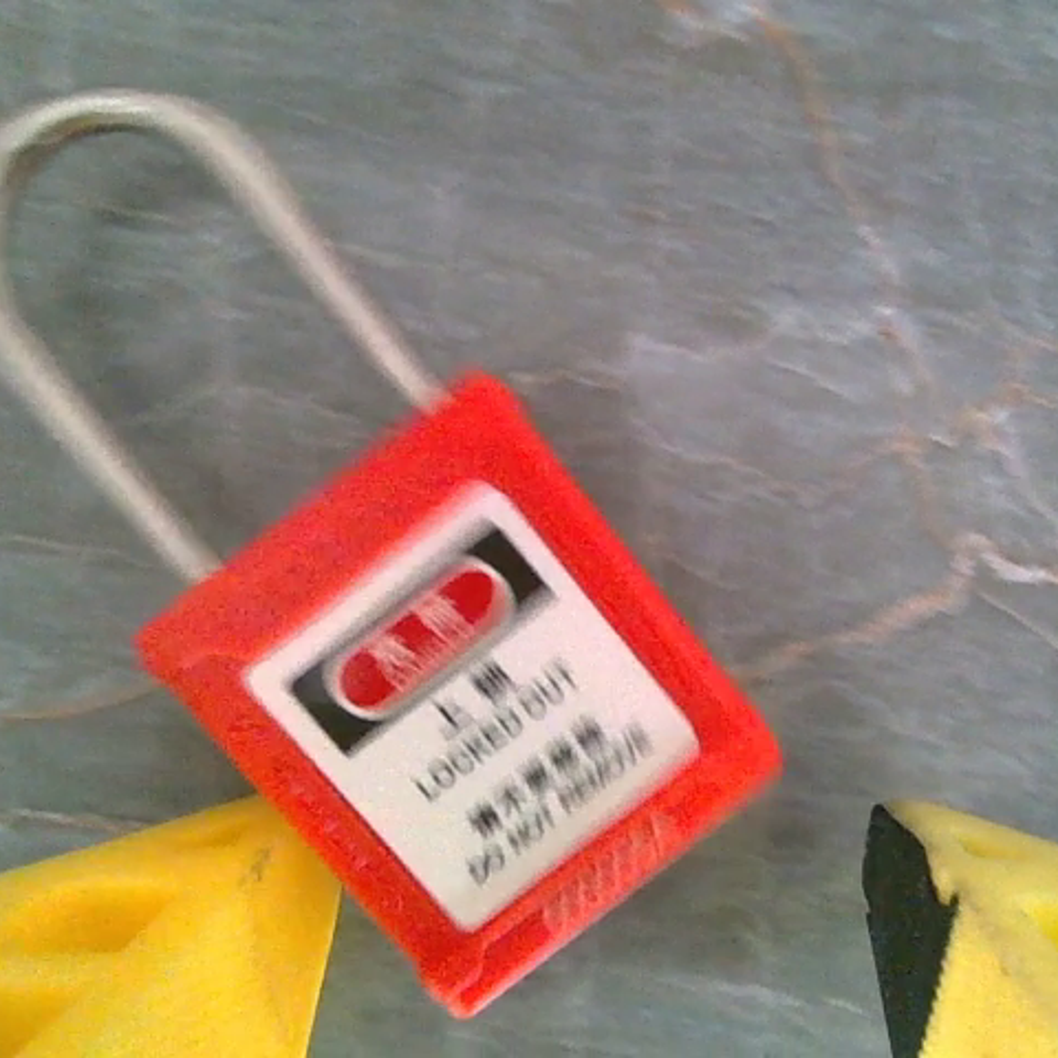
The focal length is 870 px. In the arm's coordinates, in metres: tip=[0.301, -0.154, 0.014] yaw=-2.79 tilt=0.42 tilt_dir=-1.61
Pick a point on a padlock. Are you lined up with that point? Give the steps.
Padlock: at (463, 730)
Spot straight below the gripper: (606, 851)
Gap right in the image ≈ -0.014 m
Gap up in the image ≈ 0.019 m
Image right, in the arm's axes = (cos(yaw), sin(yaw)) = (cos(-2.79), sin(-2.79)) = (-0.939, -0.344)
Image up, in the arm's axes = (-sin(yaw), cos(yaw)) = (0.344, -0.939)
Move = gap right · image right + gap up · image up = -0.014 · (-0.939, -0.344) + 0.019 · (0.344, -0.939) = (0.020, -0.013) m
New position = tip + move = (0.301, -0.154) + (0.020, -0.013) = (0.321, -0.167) m
Length of the move = √(0.020² + (-0.013)²) = 0.024 m
Lined up (within 0.02 m)? 0.024 ≥ 0.02, so no
